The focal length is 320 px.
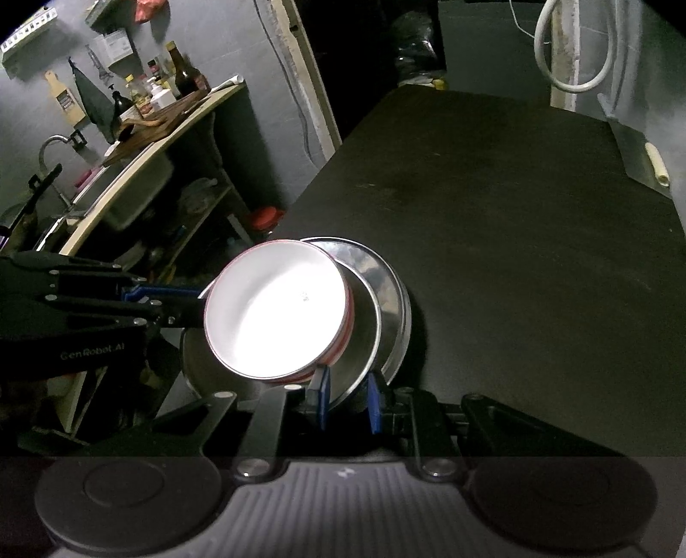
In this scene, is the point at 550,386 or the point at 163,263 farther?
the point at 163,263

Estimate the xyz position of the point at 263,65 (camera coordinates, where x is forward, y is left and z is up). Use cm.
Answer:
(77.5, 26.4, 72.9)

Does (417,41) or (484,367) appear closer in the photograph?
(484,367)

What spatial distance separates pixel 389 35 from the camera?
49.14 inches

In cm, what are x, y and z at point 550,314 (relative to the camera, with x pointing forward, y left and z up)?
(21.7, -16.3, -1.3)

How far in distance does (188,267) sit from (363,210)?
1060 millimetres

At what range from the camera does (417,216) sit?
30.9 cm

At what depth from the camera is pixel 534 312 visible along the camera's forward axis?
222 mm

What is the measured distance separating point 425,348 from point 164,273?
1.042 metres

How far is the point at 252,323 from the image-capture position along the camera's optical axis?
0.570 ft

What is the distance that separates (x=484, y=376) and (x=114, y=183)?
0.939 meters

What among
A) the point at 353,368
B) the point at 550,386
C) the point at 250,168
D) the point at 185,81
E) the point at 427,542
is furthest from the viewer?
the point at 250,168

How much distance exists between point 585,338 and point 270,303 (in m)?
0.234

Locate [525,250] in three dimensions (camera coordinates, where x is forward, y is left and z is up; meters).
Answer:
(0.255, -0.163, 0.044)

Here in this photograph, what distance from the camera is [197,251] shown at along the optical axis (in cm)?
119.2

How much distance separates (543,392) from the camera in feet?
0.617

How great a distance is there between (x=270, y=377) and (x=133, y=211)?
95.2 centimetres

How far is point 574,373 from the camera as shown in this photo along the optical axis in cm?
18.8

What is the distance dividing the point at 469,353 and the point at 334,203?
22.3 cm

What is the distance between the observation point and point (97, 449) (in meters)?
0.049

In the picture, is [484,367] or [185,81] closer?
[484,367]

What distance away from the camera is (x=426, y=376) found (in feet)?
0.720

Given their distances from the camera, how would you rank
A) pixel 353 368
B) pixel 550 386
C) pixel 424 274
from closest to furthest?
pixel 353 368 → pixel 550 386 → pixel 424 274
